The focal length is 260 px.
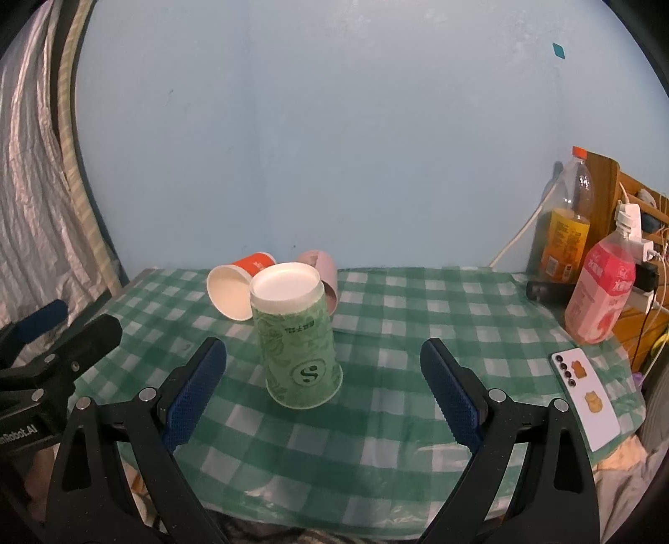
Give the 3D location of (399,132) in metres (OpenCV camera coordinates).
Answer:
(0.115, -0.215, 0.347)

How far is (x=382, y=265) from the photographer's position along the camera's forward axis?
0.470m

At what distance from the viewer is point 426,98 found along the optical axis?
30.9 cm

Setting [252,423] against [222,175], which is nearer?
[252,423]

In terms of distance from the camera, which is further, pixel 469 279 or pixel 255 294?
pixel 469 279

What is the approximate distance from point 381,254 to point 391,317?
140 mm

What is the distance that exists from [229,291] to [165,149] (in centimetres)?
32.7

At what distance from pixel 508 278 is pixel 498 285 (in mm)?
37

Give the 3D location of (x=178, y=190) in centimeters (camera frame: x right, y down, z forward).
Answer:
(-29.6, -16.7, 44.7)

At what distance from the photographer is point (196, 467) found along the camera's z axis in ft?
0.560

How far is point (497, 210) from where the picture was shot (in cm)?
37.5

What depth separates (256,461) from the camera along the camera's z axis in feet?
0.608

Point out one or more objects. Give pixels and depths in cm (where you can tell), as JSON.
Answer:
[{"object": "green patterned paper cup", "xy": [298, 339], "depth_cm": 20.0}, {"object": "orange paper cup", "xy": [238, 289], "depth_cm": 38.2}, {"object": "pink mug", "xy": [324, 272]}, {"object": "green checked tablecloth", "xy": [418, 318], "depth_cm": 34.7}, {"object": "orange drink bottle", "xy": [571, 226]}, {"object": "phone", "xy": [586, 402]}]

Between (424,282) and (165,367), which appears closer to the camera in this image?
(165,367)

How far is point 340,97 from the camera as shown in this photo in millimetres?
332

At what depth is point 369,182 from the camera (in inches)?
15.60

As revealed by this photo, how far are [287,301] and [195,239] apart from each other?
410 mm

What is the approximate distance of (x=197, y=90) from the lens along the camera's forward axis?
34.0 cm
